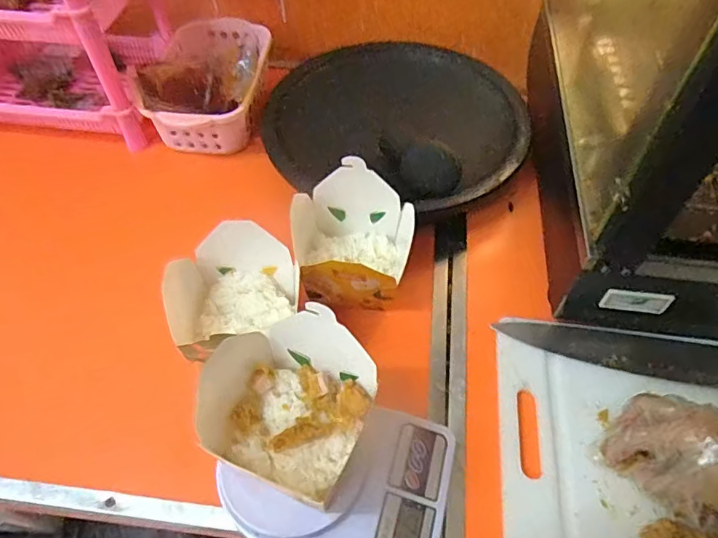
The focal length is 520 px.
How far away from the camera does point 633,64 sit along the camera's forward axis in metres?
0.526

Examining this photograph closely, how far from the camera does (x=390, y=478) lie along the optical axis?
449 mm

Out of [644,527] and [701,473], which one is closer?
[701,473]

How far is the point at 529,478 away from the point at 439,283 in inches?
8.89

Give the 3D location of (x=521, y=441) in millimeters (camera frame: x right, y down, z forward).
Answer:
(154, 164, 490)

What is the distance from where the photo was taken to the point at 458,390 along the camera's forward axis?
520 millimetres

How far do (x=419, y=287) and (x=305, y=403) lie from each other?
0.712ft

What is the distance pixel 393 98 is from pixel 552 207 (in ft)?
0.943

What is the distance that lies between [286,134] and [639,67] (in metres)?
0.426

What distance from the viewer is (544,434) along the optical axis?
0.493 meters

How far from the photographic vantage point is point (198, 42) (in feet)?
2.633

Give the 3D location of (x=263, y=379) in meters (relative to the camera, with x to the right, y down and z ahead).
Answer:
(-0.081, 0.094, 0.437)

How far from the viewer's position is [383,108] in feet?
2.430

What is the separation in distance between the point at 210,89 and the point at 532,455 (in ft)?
1.995

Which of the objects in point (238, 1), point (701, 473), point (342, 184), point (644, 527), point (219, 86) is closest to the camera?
point (701, 473)

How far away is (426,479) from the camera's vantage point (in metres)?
0.456

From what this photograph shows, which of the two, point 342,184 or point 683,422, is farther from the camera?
point 342,184

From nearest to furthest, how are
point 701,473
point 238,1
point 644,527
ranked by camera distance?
point 701,473
point 644,527
point 238,1

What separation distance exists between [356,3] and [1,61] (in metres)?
0.582

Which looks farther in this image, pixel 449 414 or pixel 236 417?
pixel 449 414

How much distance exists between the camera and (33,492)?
1.519 feet

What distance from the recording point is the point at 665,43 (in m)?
0.486

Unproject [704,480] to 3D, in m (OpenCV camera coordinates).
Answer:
(0.266, 0.163, 0.398)
